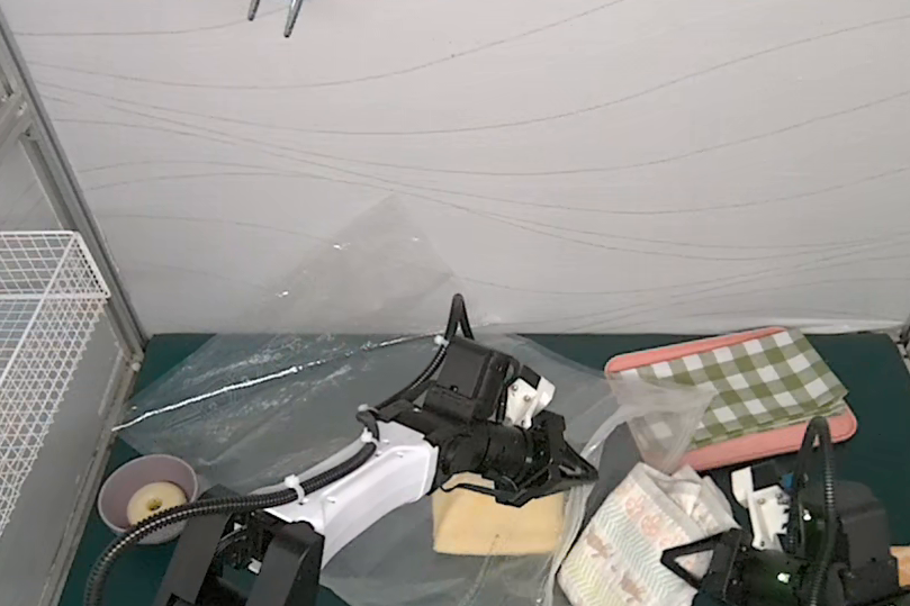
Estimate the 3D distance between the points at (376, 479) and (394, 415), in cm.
10.0
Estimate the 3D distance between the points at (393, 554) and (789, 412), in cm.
57.9
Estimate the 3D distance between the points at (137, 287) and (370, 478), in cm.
74.0
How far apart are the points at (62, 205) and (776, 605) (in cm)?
96.7
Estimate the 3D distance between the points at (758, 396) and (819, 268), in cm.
21.5
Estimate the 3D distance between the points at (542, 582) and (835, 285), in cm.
68.7
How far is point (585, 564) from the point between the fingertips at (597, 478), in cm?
10.0
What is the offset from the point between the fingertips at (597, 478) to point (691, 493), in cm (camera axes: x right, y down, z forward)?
9.3, 1.2, -3.7
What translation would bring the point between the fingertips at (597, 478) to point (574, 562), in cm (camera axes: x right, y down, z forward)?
-2.3, 9.7, 2.8
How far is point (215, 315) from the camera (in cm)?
123.5
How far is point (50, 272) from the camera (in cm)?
72.5
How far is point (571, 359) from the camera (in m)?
1.20
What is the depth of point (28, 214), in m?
1.00
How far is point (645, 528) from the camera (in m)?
0.88
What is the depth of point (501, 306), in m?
1.22
